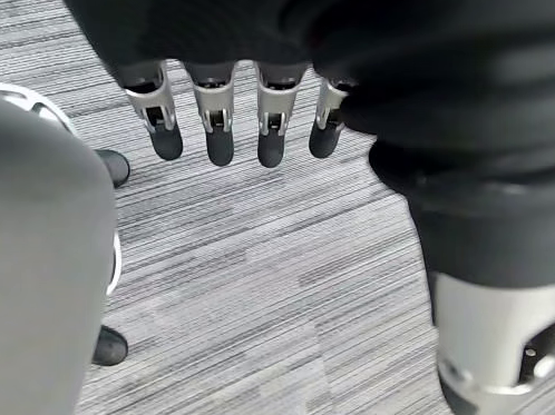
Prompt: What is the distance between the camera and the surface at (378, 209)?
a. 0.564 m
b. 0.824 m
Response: b

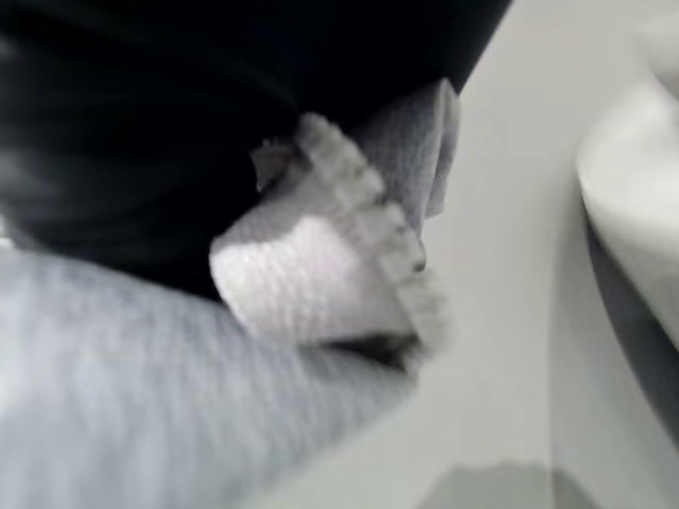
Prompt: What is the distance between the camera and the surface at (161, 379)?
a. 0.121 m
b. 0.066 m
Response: b

